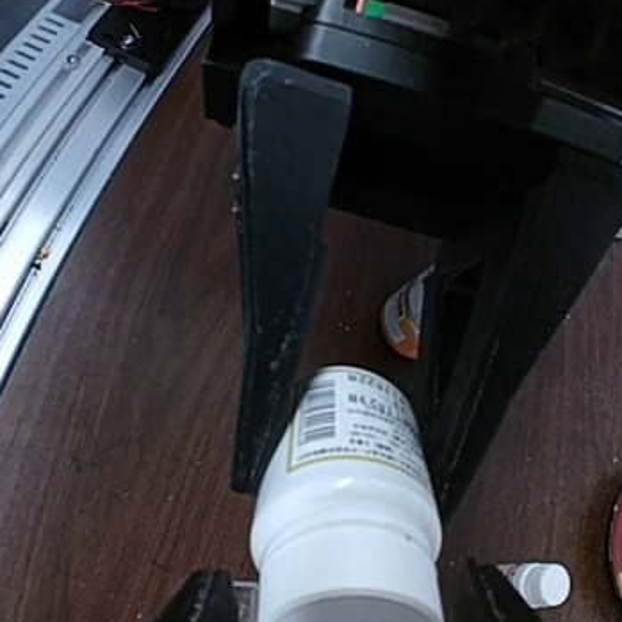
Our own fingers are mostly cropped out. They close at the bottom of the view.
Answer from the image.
Vertically, in the gripper's view, how far is the small white bottle near (346, 524) from the jaws' center line?
Answer: 1.9 cm up
depth of the small white bottle near (346, 524)
1: 4.6 cm
2: 8.4 cm
3: 2.5 cm
4: 1.4 cm
Answer: 2
